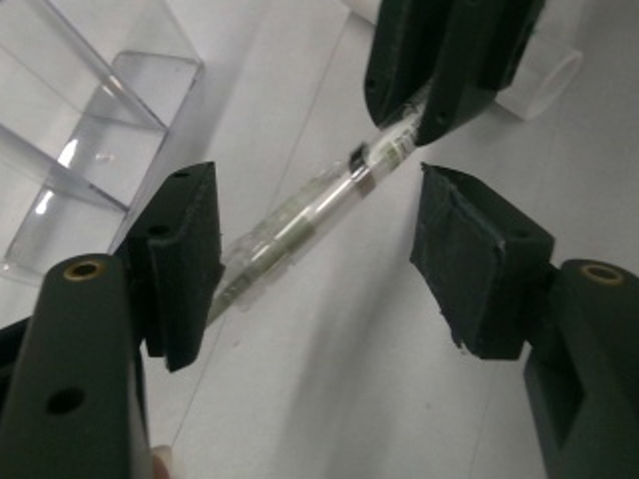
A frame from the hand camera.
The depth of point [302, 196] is 119 millimetres.
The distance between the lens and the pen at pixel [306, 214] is 113 millimetres.
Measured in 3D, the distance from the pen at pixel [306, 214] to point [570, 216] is 92 millimetres.
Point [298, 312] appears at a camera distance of 156 millimetres.
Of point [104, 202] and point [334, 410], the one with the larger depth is point [104, 202].
